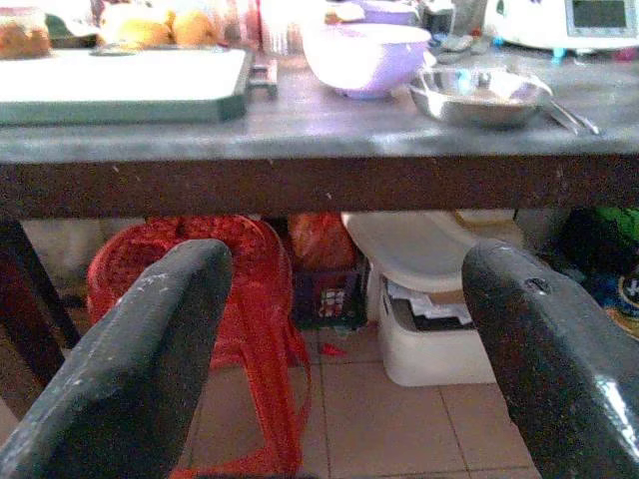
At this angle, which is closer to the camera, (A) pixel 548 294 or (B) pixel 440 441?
(A) pixel 548 294

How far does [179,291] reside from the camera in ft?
0.234

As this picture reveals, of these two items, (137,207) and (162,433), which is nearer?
(162,433)

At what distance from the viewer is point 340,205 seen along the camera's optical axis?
396 millimetres

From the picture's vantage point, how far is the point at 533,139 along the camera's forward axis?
365mm

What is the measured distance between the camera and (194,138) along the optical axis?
0.344 metres

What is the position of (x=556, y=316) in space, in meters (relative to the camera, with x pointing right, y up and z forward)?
(0.039, -0.013, 0.067)

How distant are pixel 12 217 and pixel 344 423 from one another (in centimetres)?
75.6

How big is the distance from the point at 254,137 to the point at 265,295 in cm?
30.1

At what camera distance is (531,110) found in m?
0.380

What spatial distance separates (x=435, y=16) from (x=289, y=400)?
2.630ft

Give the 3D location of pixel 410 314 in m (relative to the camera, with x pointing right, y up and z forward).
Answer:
(0.187, -0.163, 0.859)

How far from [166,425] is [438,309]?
2.724 ft

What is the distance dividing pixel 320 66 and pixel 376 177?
0.151 metres

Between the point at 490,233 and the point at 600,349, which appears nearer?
the point at 600,349

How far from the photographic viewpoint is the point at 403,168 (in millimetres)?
371

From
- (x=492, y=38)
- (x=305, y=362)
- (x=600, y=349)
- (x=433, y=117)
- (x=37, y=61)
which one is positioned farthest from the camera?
(x=305, y=362)

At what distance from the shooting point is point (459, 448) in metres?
0.858

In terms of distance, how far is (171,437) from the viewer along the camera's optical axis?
0.219ft

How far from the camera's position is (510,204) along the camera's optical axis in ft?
1.351

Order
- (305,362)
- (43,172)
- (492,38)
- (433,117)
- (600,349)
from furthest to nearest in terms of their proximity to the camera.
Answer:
(305,362) → (492,38) → (433,117) → (43,172) → (600,349)

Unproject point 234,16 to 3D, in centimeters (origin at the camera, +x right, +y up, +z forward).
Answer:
(-15.0, 37.7, 68.3)

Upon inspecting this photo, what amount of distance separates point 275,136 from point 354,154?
71mm
